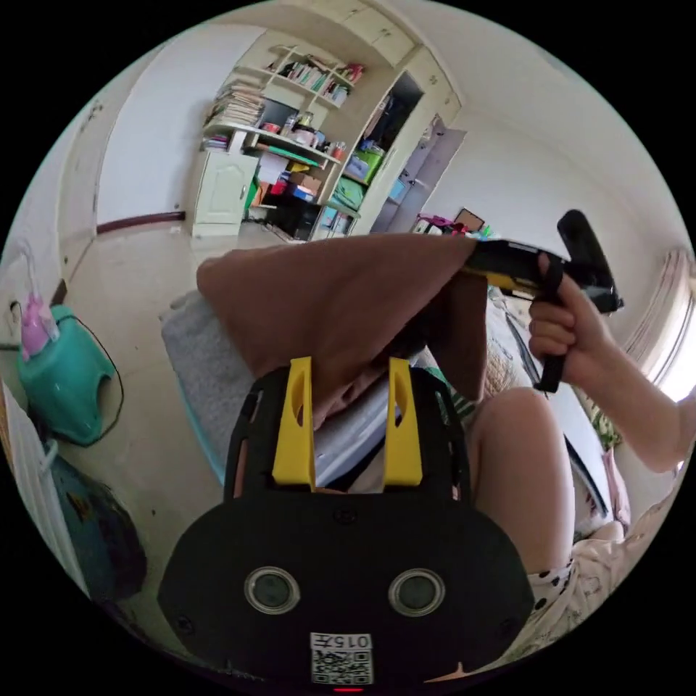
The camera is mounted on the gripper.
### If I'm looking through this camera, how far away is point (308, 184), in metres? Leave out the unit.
2.00

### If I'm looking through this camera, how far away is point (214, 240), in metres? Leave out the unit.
1.80

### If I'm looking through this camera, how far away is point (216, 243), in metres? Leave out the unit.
1.78

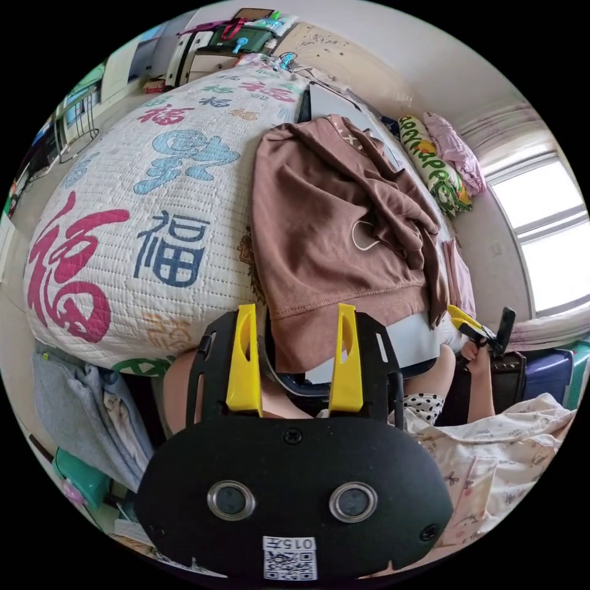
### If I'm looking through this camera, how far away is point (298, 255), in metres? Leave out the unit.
0.22

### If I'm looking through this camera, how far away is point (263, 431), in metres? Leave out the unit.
0.05

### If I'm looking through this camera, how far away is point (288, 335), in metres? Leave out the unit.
0.18

